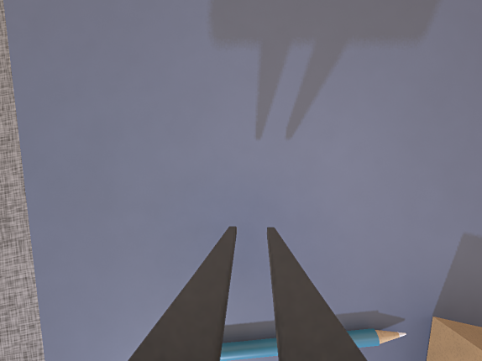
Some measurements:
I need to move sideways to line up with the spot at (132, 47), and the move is 9 cm to the left.
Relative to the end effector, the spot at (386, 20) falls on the right.
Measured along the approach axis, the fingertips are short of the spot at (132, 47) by 8 cm.
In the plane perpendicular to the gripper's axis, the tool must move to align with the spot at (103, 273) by 10 cm to the left and 4 cm down.
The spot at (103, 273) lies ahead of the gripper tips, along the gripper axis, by 2 cm.
